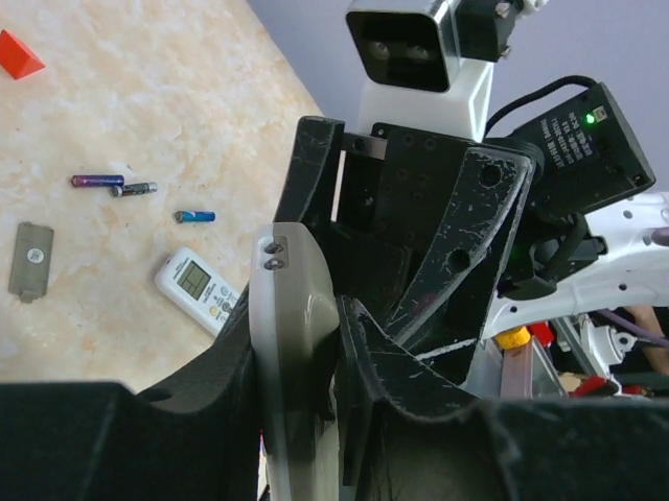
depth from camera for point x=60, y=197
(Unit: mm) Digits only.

353

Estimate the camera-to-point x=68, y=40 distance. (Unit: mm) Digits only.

407

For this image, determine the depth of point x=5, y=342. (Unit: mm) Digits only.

292

